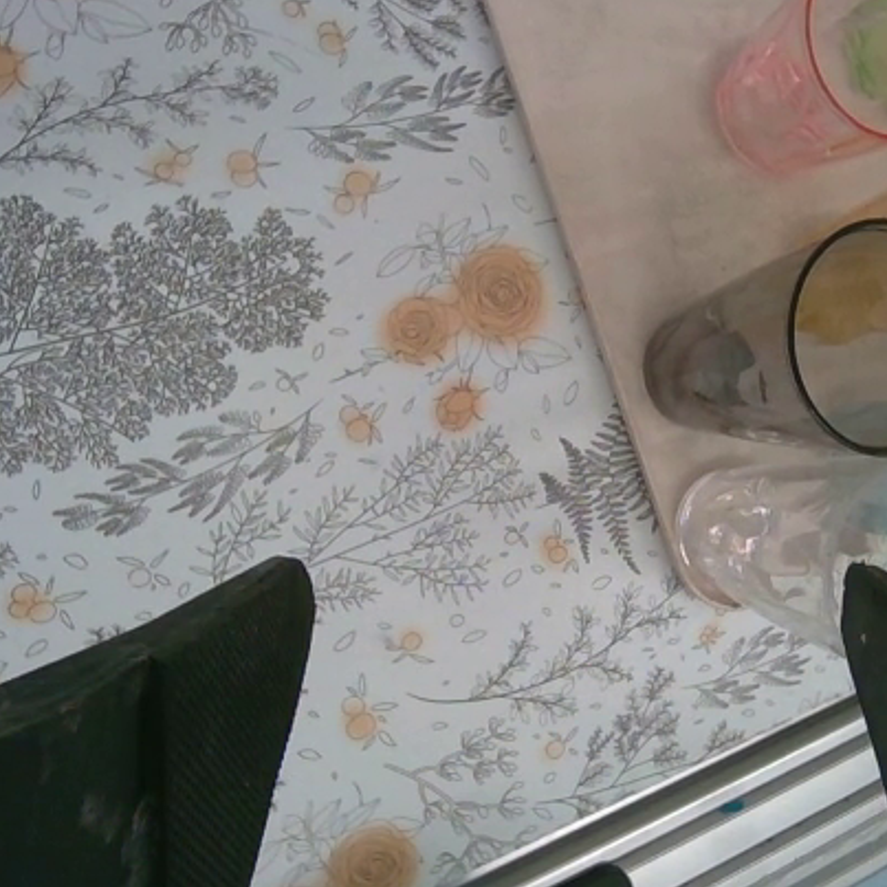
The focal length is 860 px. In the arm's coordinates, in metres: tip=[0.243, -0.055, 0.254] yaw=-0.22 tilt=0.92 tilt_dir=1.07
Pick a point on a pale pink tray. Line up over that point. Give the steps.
Pale pink tray: pixel (621, 29)
Going straight down, the gripper lands at: (389, 511)
Error right in the image ~ 0.108 m
Error up in the image ~ 0.230 m
Image right, in the arm's axes = (cos(yaw), sin(yaw)) = (cos(-0.22), sin(-0.22)) = (0.976, -0.218)
Image up, in the arm's axes = (-sin(yaw), cos(yaw)) = (0.218, 0.976)
Move = error right * image right + error up * image up = 0.108 * (0.976, -0.218) + 0.230 * (0.218, 0.976) = (0.156, 0.201) m
Goal = tip + move = (0.243, -0.055) + (0.156, 0.201) = (0.399, 0.146) m
Distance to move = sqrt(0.156**2 + 0.201**2) = 0.254 m
Lined up to begin with (within 0.02 m)? 0.254 >= 0.02, so no
